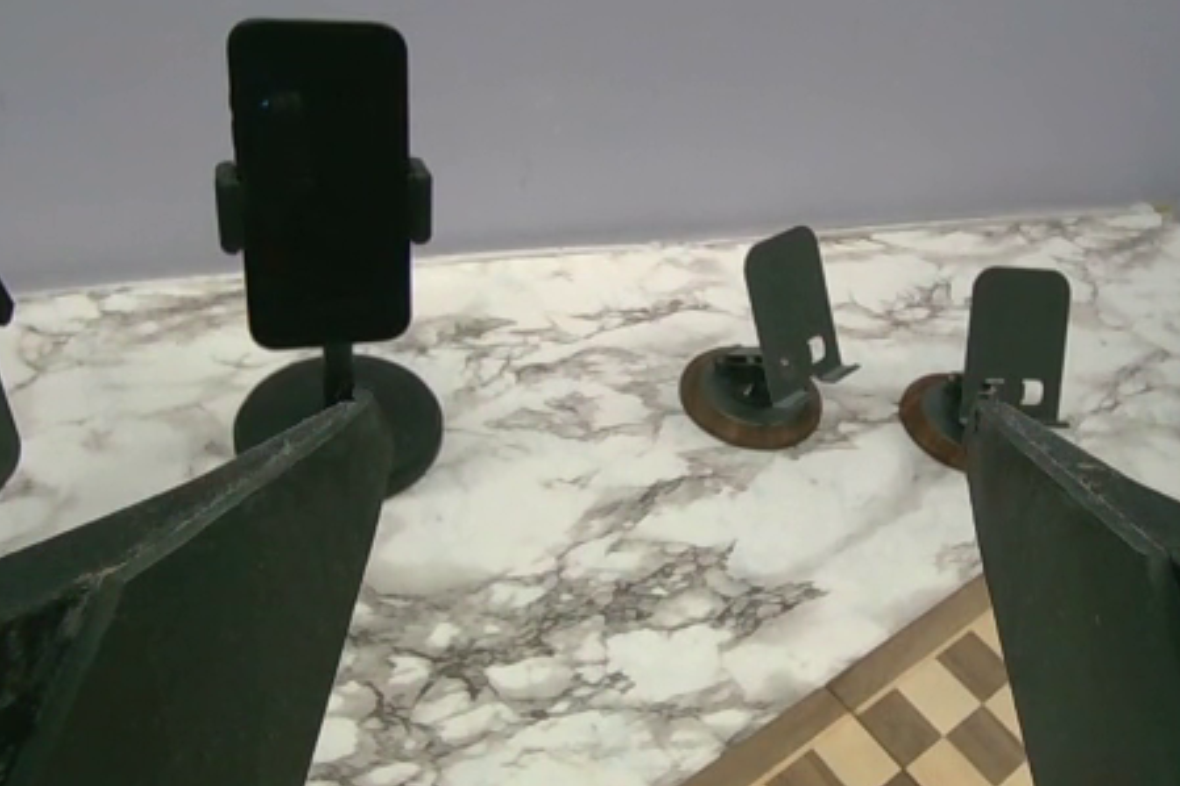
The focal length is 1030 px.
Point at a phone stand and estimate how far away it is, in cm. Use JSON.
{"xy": [752, 395], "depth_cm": 66.2}
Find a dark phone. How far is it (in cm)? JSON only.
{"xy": [316, 85], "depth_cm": 42.3}
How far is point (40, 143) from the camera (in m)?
0.599
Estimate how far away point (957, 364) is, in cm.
74.9
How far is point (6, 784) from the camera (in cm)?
7.2
